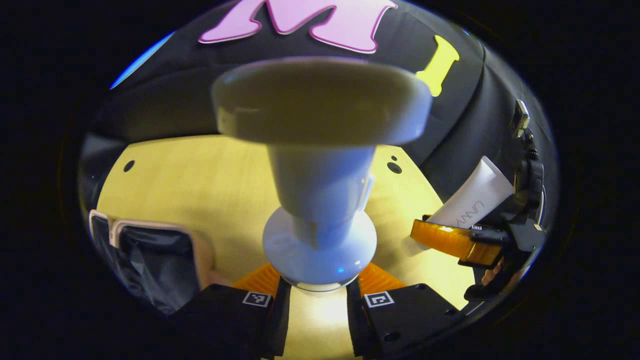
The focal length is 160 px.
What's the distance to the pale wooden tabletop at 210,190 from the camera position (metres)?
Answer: 0.233 m
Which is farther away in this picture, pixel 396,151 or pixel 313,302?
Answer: pixel 396,151
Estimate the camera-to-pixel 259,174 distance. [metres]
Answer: 0.284 m
